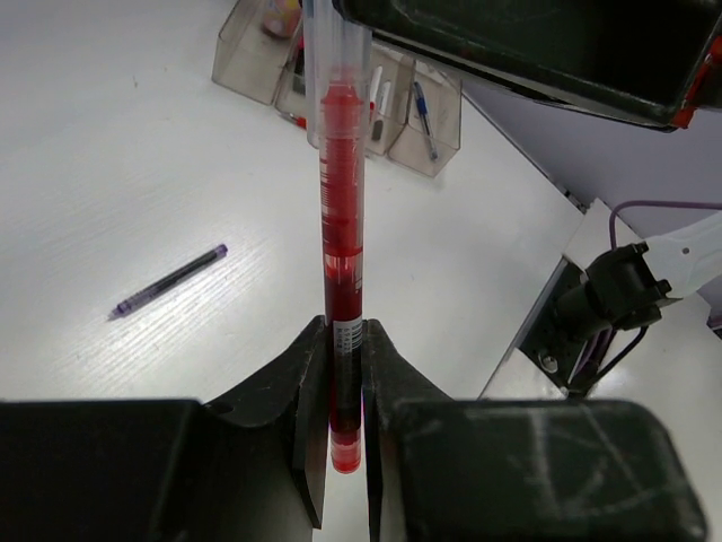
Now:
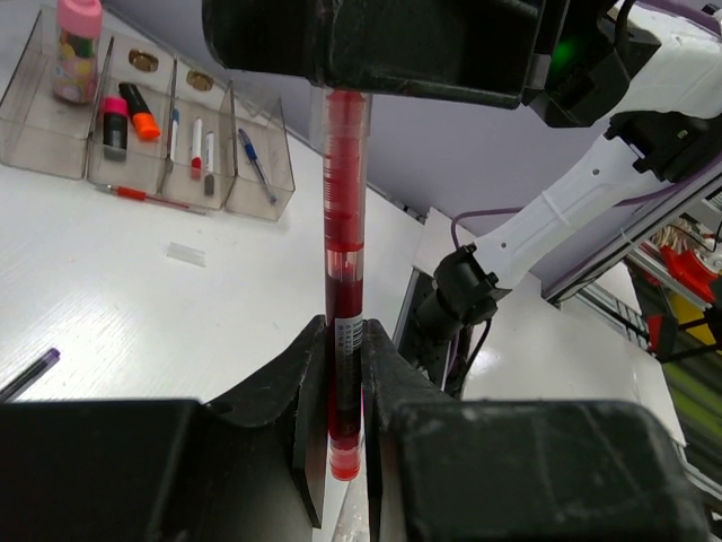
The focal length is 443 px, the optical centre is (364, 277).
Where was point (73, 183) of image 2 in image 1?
[263, 107]
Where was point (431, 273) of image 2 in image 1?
[582, 266]
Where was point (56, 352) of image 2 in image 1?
[225, 248]
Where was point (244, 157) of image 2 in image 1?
[414, 110]
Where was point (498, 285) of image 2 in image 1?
[669, 294]
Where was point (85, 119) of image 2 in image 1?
[283, 51]
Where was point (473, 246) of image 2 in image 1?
[643, 246]
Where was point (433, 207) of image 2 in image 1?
[600, 198]
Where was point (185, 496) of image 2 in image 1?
on the gripper
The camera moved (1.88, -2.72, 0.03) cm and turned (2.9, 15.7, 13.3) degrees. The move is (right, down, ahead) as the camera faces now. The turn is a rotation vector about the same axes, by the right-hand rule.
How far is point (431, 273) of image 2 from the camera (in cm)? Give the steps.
Match in image 1: (582, 266)
Lens distortion: small
Without the rotation = (582, 266) rotated by (-2.9, -15.7, -13.3) degrees = (442, 256)
Disparity in y = 256 − 273 = -17 px
Pixels from centre = 256 − 277 = -21 px
Depth = (focal length × move down − pixels from centre × move ahead) / disparity = (443 × (-2.72) − (-21) × 0.03) / (-17) = (-1204.96 − (-0.63)) / (-17) = -1204.33 / (-17) = 70.8 cm
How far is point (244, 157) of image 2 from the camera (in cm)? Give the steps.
Match in image 1: (414, 110)
Lens distortion: small
Without the rotation = (414, 110) rotated by (-2.9, -15.7, -13.3) degrees = (255, 139)
Disparity in y = 139 − 157 = -18 px
Pixels from centre = 139 − 277 = -138 px
Depth = (focal length × move down − pixels from centre × move ahead) / disparity = (443 × (-2.72) − (-138) × 0.03) / (-18) = (-1204.96 − (-4.14)) / (-18) = -1200.82 / (-18) = 66.7 cm
